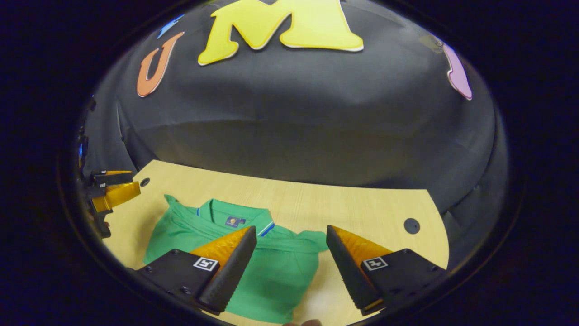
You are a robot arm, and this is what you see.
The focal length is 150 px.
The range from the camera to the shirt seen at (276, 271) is 177 mm.
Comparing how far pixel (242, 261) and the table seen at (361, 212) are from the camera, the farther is the table seen at (361, 212).
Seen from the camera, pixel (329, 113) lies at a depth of 241 mm.
